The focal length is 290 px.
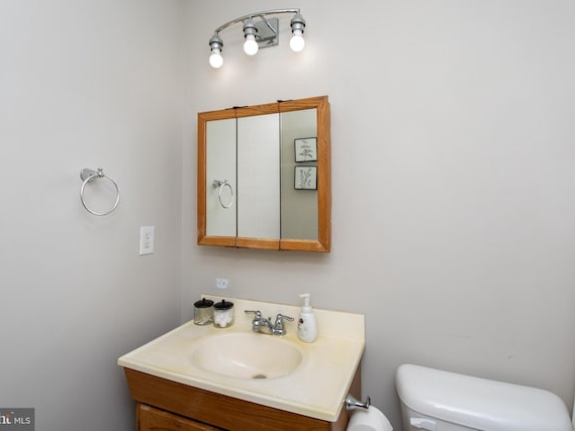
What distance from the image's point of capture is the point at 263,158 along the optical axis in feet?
4.36

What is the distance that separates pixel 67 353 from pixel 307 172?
3.66ft

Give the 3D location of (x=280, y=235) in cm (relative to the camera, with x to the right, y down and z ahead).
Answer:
(-3, 9, 128)

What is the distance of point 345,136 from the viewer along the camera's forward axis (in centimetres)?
123

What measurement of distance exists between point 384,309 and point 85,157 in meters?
1.30

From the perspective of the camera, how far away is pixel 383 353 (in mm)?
1186

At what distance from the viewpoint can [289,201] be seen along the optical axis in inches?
50.3

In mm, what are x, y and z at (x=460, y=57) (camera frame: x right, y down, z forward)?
(634, -582, 1062)

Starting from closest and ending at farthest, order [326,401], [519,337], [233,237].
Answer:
1. [326,401]
2. [519,337]
3. [233,237]

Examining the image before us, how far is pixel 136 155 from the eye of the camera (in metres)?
1.29

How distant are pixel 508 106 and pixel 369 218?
61 centimetres

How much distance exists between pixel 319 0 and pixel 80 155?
3.82 ft

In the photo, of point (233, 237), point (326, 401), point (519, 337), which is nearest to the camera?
point (326, 401)

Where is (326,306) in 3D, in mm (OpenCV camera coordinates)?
(173, 398, 1271)

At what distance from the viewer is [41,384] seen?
954 millimetres

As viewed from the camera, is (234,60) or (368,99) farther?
(234,60)

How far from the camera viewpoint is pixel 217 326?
1.36m

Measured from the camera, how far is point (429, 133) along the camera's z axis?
1.10m

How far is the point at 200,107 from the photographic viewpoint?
4.91ft

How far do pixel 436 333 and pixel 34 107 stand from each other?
1605 millimetres

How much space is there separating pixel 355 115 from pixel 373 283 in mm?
700

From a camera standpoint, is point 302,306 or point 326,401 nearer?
point 326,401

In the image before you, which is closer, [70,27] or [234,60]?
[70,27]
